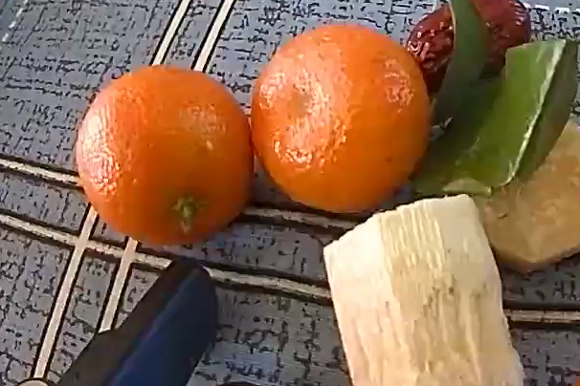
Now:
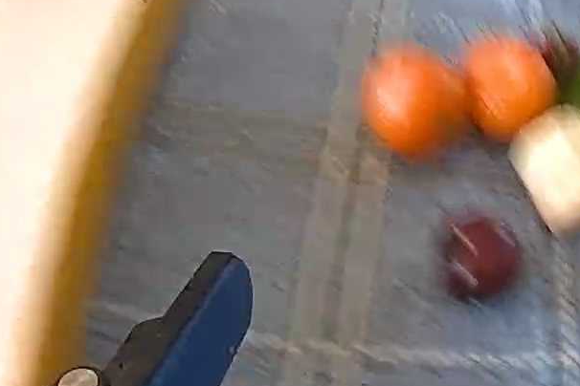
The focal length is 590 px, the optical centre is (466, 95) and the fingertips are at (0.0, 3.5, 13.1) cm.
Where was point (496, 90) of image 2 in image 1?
[293, 129]
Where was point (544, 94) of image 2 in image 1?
[394, 131]
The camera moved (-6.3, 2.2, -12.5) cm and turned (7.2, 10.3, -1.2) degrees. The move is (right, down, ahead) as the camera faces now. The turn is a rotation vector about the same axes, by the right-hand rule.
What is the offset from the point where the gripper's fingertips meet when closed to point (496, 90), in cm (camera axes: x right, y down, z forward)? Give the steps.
Same point in image 1: (293, 129)
Lens distortion: small
Corrected for the turn = (293, 129) rotated by (-7.2, -10.3, 1.2) degrees = (164, 205)
Shift in x = 164 − 496 = -332 px
Pixels from centre = 164 − 466 = -302 px
Depth = (focal length × move right − pixels from centre × move ahead) / shift = (590 × (-6.3) − (-302) × (-12.5)) / (-332) = (-3717 − 3775) / (-332) = -7492 / (-332) = 22.6 cm
Right of the camera = (x − centre x) × depth / focal length = (496 − 466) × 22.6 / 590 = 1.1 cm
Down from the camera = (y − centre y) × depth / focal length = (90 − 95) × 22.6 / 590 = -0.2 cm
Offset = (right, down, depth) − fingertips = (1.1, -0.2, 22.6) − (0.0, 3.5, 13.1) = (1.1, -3.7, 9.5) cm
Would the fingertips close on that exact spot? no
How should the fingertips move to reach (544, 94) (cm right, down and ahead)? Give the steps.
Same point in image 1: (394, 131)
Lens distortion: small
Corrected for the turn = (394, 131) rotated by (-7.2, -10.3, 1.2) degrees = (279, 207)
Shift in x = 279 − 544 = -265 px
Pixels from centre = 279 − 466 = -187 px
Depth = (focal length × move right − pixels from centre × move ahead) / shift = (590 × (-6.3) − (-187) × (-12.5)) / (-265) = (-3717 − 2337.5) / (-265) = -6054.5 / (-265) = 22.8 cm
Right of the camera = (x − centre x) × depth / focal length = (544 − 466) × 22.8 / 590 = 3.0 cm
Down from the camera = (y − centre y) × depth / focal length = (94 − 95) × 22.8 / 590 = 0.0 cm
Offset = (right, down, depth) − fingertips = (3.0, 0.0, 22.8) − (0.0, 3.5, 13.1) = (3.0, -3.5, 9.7) cm
Would the fingertips close on that exact spot? no
